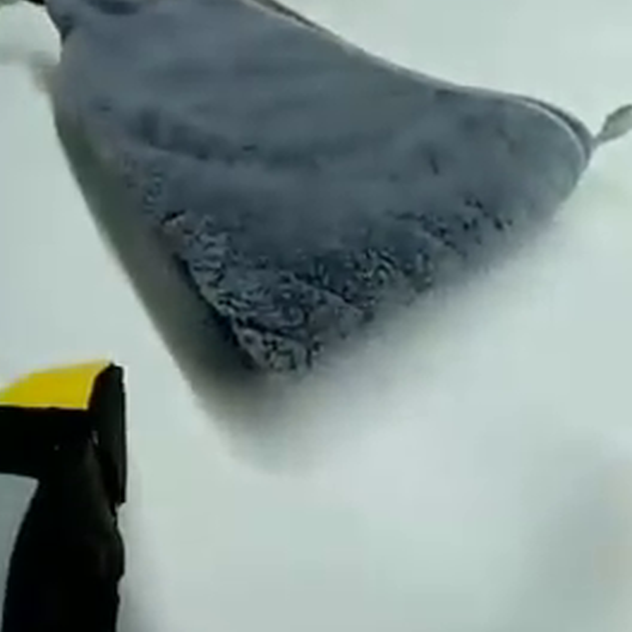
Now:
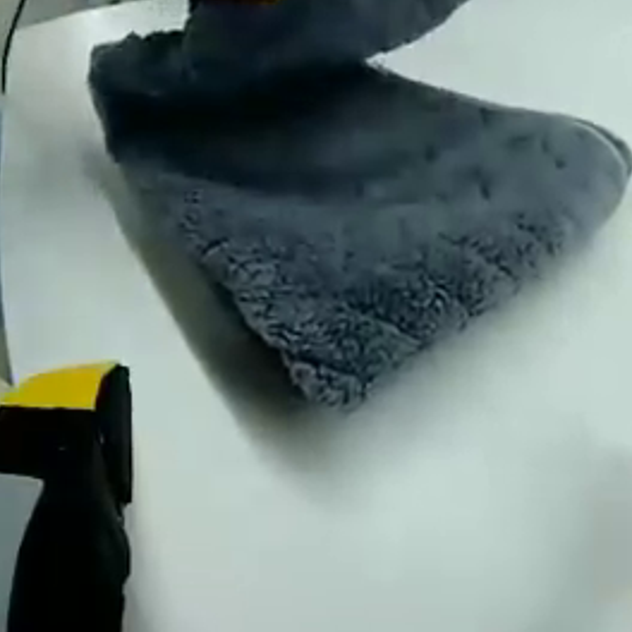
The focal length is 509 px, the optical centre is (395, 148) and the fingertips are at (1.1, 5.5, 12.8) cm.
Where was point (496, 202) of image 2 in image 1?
[446, 179]
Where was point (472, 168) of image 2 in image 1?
[424, 145]
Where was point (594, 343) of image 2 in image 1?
[549, 324]
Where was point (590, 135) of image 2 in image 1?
[545, 116]
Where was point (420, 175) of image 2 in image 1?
[372, 151]
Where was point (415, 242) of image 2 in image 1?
[362, 216]
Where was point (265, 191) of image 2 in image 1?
[222, 164]
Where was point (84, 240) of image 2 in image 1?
[55, 216]
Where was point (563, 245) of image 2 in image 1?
[513, 223]
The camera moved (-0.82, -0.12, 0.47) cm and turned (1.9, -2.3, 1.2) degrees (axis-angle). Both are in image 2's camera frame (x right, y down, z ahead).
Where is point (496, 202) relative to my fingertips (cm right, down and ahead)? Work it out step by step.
Match in image 1: (446, 179)
Lens distortion: small
Without the rotation = (446, 179) rotated by (-1.9, 2.3, -1.2) degrees = (468, 195)
Parallax in x = 468 - 496 = -28 px
Pixels from centre = 468 - 395 = 73 px
Depth = (focal length · move right - pixels from centre · move ahead) / parallax = (509 · (-0.82) - 73 · 0.47) / (-28) = (-417.38 - 34.31) / (-28) = -451.69 / (-28) = 16.1 cm
Right of the camera = (x - centre x) · depth / focal length = (496 - 395) · 16.1 / 509 = 3.2 cm
Down from the camera = (y - centre y) · depth / focal length = (202 - 148) · 16.1 / 509 = 1.7 cm
Offset = (right, down, depth) - fingertips = (3.2, 1.7, 16.1) - (1.1, 5.5, 12.8) = (2.1, -3.8, 3.3) cm
If I closed now, would that point be between the fingertips? no
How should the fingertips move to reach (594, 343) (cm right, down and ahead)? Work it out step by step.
Match in image 1: (549, 324)
Lens distortion: too large to triangulate
Estimated depth ≈ 15.8 cm
Right of the camera ≈ 6.9 cm
Down from the camera ≈ 6.8 cm
Offset = (right, down, depth) - fingertips = (6.9, 6.8, 15.8) - (1.1, 5.5, 12.8) = (5.8, 1.3, 3.0) cm
If I closed now, would that point be between the fingertips? no
